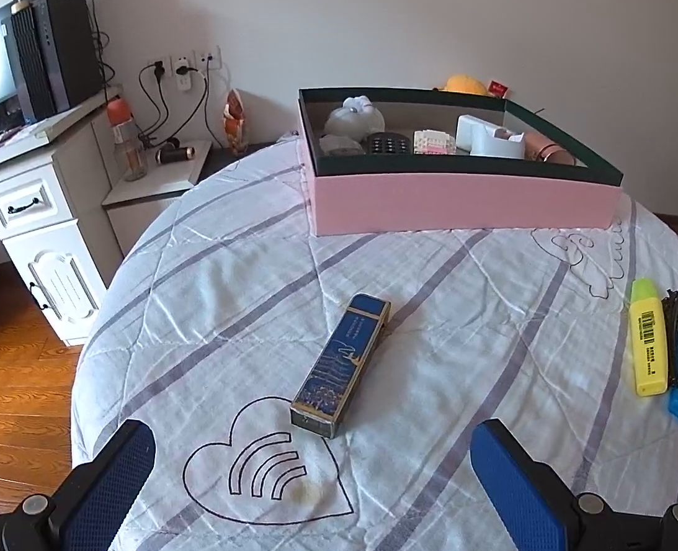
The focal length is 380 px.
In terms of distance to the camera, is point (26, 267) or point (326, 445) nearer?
point (326, 445)

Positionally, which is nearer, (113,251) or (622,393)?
(622,393)

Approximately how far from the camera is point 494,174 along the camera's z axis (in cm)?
26.0

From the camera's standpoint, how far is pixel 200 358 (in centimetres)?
18.2

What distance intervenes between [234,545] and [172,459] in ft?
0.156

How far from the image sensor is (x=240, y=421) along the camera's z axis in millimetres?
156

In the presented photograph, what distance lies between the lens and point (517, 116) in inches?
17.00

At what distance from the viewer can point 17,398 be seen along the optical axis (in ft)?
2.876

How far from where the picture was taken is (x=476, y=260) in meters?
0.252

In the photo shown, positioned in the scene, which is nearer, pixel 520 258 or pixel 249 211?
pixel 520 258

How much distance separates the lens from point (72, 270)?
2.938 ft

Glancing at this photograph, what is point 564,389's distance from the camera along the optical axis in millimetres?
168

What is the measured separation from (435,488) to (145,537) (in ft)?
0.391

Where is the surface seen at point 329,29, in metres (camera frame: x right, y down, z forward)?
(-0.017, -0.843, 1.112)

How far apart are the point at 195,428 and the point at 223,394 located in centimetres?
2.2

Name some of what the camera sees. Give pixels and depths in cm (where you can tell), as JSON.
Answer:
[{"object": "embroidered heart", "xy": [263, 472], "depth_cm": 13.8}, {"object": "white tape dispenser", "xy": [489, 135]}, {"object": "blue-and-gold rectangular box", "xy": [342, 363], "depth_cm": 16.8}, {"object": "pink storage box", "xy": [460, 199], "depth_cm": 26.9}]

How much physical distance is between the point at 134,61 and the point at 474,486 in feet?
4.735

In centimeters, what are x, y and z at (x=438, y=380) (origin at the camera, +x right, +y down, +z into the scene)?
(4.8, 5.0, 17.5)
